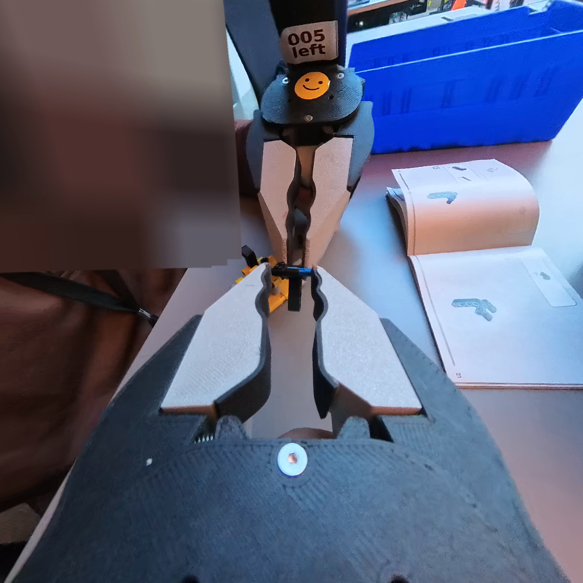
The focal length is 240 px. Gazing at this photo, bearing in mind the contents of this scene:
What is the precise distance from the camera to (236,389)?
0.221ft

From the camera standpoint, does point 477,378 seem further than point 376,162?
No

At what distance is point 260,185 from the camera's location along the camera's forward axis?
171mm

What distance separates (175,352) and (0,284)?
0.693ft

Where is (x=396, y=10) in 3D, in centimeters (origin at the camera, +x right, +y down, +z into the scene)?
(89.0, -238.3, 207.6)

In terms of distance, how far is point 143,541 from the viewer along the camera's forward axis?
0.130 ft

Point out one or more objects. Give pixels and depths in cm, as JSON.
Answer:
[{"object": "open instruction booklet", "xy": [504, 315], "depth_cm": 17.7}, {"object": "yellow lego build", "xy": [277, 299], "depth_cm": 22.0}, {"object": "blue bin", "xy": [473, 94], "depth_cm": 28.7}]

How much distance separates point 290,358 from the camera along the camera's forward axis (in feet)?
0.621

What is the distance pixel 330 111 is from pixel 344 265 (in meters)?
0.125

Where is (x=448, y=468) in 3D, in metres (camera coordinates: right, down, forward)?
(0.033, 0.038, 0.052)

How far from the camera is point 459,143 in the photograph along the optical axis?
0.333 m

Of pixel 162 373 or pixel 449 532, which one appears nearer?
pixel 449 532

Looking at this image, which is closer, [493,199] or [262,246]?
[493,199]

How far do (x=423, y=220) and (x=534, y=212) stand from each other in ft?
0.276

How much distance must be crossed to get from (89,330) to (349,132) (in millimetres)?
287

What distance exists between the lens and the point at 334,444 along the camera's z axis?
5.2 centimetres

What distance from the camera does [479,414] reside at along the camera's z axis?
0.145 m

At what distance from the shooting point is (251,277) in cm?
12.1
